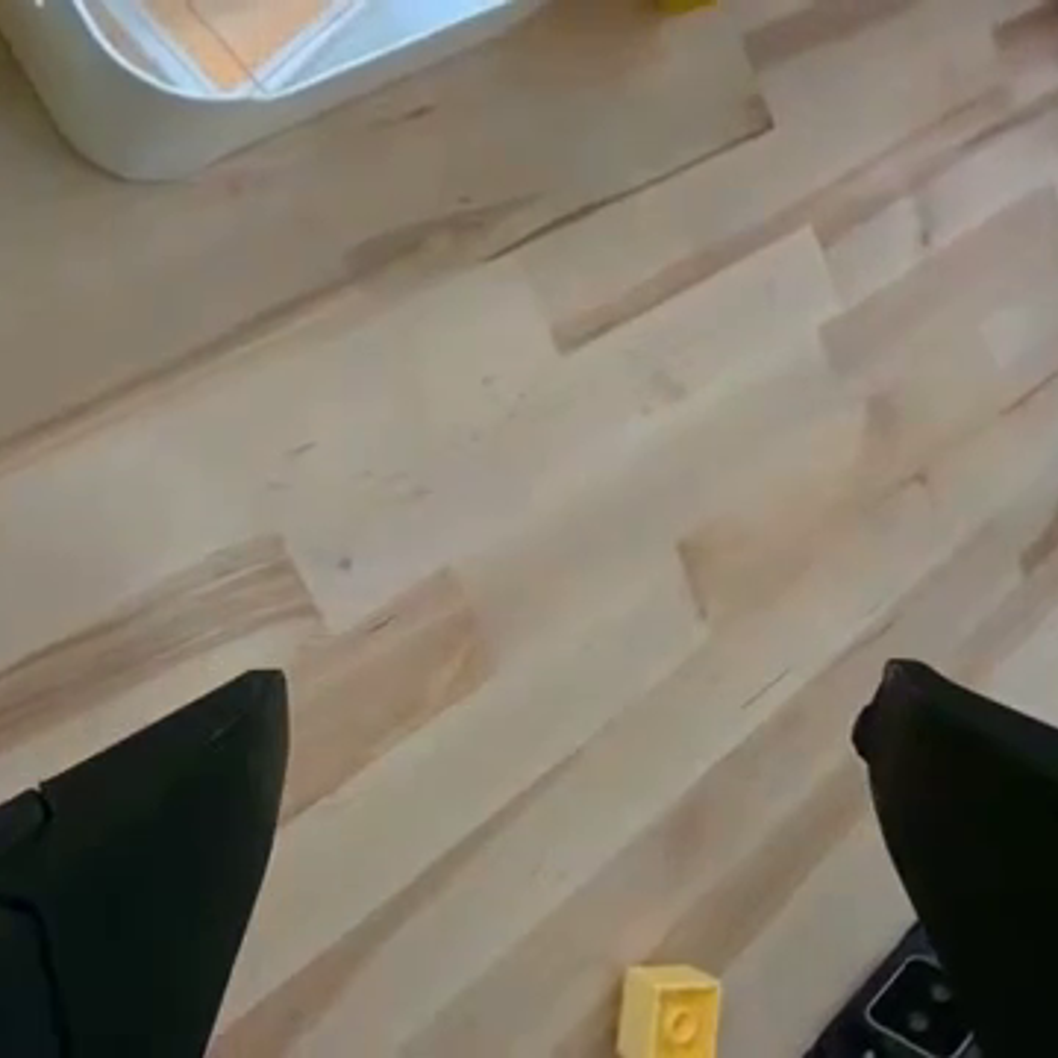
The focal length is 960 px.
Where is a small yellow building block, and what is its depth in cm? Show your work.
Location: (674, 994)
Endpoints: (621, 1012), (718, 1012)
Span in the image = 718 - 621 = 97 px
Actual span ≈ 3.6 cm
Depth = focal length * actual span / span in the image = 960 * 3.6 / 97 = 35.6 cm
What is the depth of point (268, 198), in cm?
30.5
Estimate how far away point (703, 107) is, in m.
0.397
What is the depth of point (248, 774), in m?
0.093
